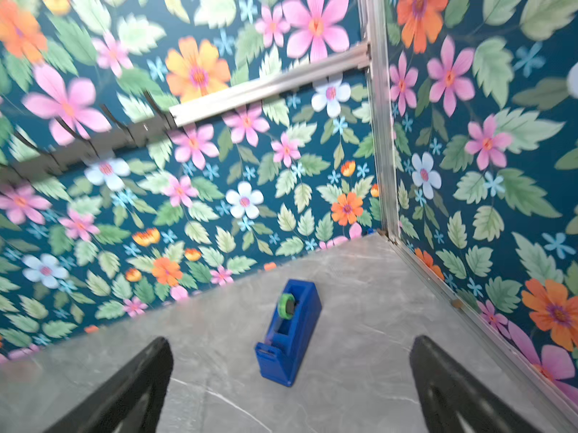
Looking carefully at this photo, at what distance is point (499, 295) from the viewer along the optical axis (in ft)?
1.184

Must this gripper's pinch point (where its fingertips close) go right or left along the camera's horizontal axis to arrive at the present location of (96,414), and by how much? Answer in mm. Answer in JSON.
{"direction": "left", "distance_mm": 46}

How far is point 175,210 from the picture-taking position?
1.842 feet

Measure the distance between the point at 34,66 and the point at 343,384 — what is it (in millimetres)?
711

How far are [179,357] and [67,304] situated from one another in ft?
1.281

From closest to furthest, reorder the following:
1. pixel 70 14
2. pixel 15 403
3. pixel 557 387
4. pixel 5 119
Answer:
pixel 557 387
pixel 70 14
pixel 5 119
pixel 15 403

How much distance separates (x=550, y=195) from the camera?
256 mm

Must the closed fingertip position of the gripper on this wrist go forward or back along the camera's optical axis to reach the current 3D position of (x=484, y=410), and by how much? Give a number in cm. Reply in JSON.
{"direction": "back", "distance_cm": 3.3}

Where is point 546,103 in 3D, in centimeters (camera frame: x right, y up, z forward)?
(24.3, 10.0, 23.2)

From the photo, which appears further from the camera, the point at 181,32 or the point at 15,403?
the point at 15,403

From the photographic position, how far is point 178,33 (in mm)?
413

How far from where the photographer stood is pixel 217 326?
0.529 metres

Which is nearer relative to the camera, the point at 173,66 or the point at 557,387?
the point at 557,387

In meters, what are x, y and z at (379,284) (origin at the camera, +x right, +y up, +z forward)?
(0.183, -0.129, 0.503)

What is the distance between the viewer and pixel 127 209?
0.547m

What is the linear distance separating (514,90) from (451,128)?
10.0 cm

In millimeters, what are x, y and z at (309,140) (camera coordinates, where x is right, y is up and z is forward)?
(45, 157, 530)

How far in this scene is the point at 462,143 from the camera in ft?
1.126

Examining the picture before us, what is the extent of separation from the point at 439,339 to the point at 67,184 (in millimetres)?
762

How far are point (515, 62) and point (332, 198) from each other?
1.265ft

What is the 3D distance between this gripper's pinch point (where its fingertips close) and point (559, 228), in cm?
32.7

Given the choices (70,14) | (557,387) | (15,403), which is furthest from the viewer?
(15,403)

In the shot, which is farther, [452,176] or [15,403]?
[15,403]

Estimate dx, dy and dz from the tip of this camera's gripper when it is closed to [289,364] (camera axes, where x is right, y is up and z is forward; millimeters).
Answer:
(2, -165, 284)

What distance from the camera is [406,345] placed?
392 mm

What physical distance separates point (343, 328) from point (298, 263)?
0.708ft

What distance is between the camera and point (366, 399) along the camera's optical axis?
0.348 metres
